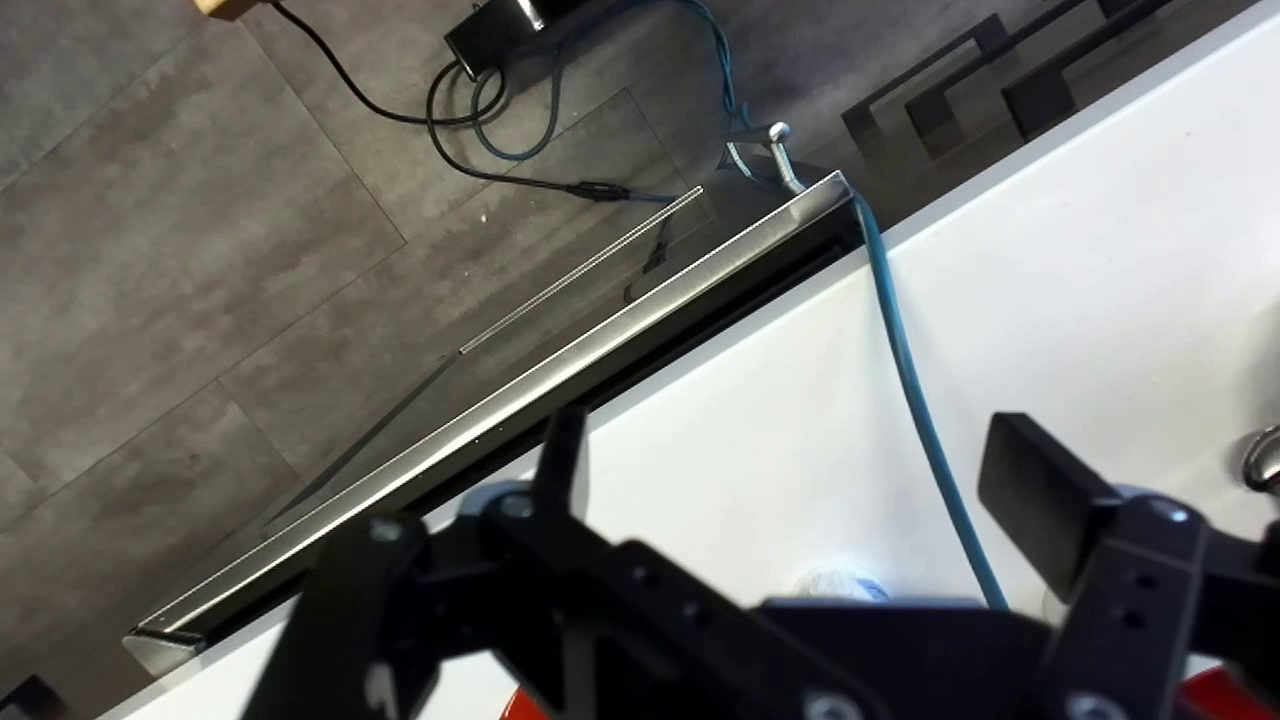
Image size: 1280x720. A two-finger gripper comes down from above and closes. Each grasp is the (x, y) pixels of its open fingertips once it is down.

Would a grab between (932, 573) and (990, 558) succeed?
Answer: No

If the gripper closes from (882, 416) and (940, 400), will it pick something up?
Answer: Yes

